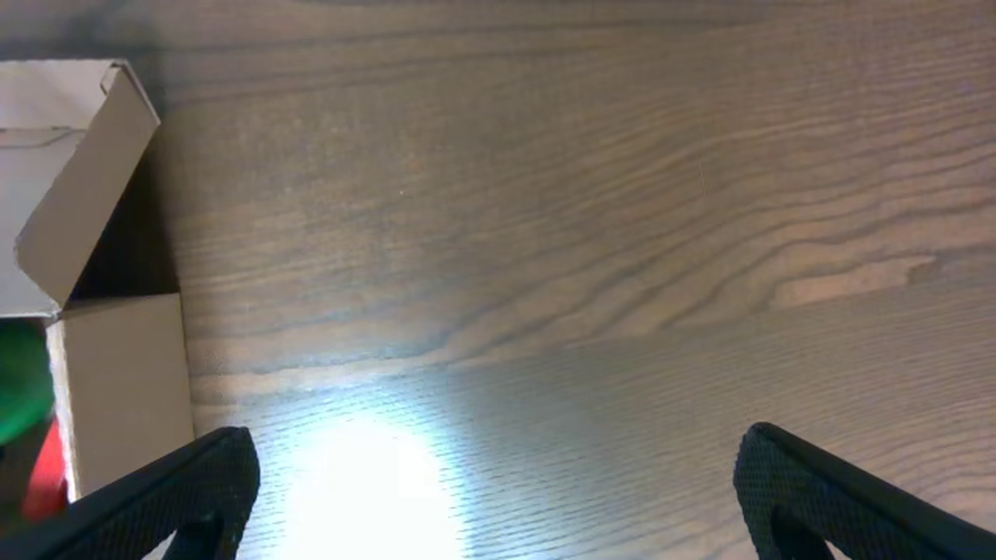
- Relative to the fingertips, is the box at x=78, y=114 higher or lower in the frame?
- higher
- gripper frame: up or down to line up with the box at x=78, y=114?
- up
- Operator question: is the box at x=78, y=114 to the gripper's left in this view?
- yes
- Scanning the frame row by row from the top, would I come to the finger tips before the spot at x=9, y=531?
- yes
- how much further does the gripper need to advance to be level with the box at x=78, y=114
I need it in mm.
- 243 mm
